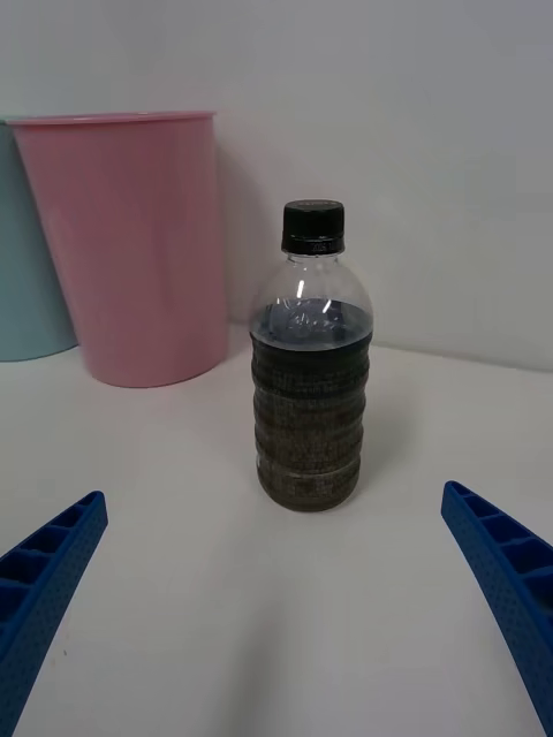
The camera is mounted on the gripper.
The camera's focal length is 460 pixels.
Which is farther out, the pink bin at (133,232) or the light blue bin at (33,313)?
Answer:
The light blue bin.
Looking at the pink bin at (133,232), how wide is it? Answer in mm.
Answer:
145mm.
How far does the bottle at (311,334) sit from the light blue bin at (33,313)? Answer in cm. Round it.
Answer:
35cm.
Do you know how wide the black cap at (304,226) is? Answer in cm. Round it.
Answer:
3cm.
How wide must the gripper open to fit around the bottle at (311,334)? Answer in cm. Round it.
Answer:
6cm.
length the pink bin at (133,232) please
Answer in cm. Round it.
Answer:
22cm.
